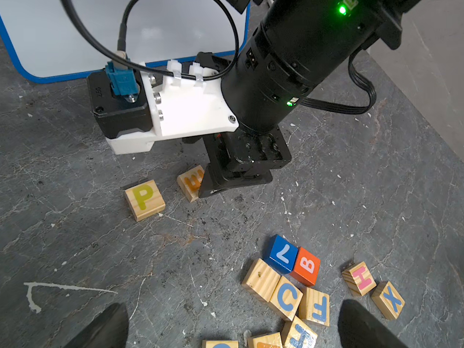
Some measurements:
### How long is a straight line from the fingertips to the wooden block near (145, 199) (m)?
0.176

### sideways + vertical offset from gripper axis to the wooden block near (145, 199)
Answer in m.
left: 0.088 / down: 0.039

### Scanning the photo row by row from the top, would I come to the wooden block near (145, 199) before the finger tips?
yes

